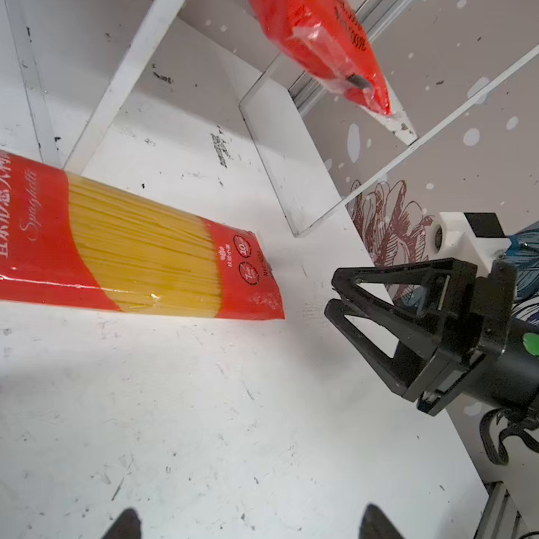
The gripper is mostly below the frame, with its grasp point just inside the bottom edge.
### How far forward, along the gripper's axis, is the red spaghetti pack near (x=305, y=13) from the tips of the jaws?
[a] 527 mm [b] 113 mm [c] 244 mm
b

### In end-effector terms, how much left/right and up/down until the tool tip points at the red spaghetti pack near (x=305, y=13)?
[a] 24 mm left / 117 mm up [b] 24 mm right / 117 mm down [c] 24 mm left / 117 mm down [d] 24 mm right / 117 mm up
d

